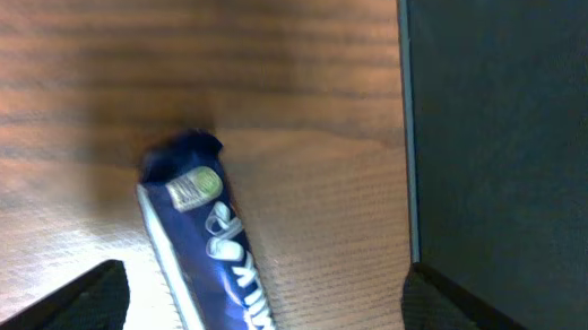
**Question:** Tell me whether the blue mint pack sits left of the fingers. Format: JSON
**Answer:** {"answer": true}

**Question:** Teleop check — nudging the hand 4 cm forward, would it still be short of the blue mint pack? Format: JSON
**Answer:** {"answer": false}

